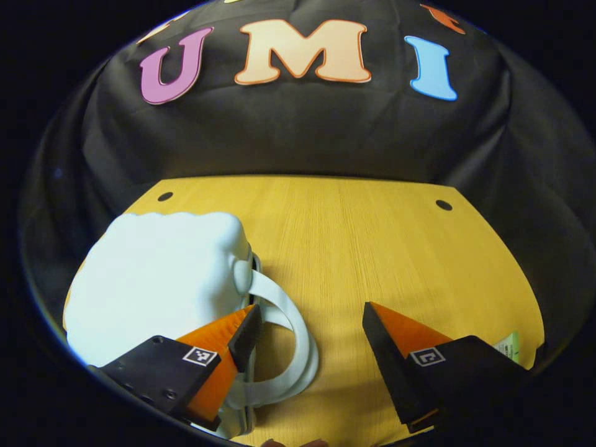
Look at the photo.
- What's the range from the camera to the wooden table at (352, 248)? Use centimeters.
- about 34.6 centimeters
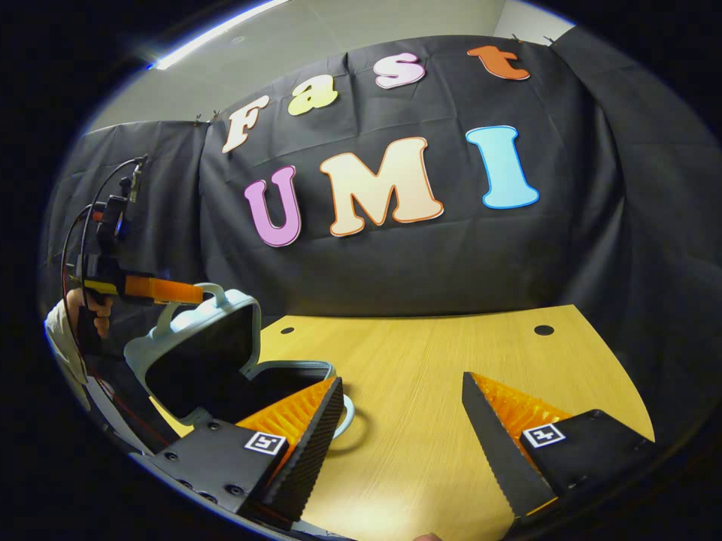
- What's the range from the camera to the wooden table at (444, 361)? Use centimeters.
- about 50.2 centimeters
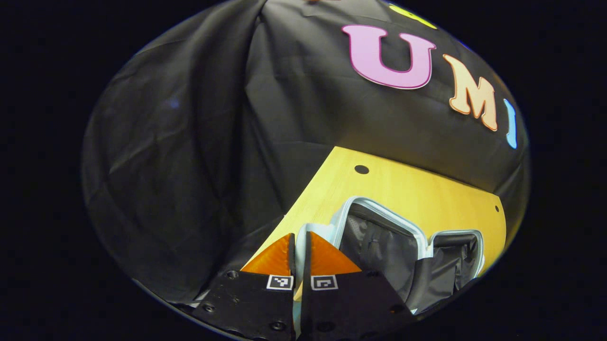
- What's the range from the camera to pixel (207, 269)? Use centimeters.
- about 46.1 centimeters
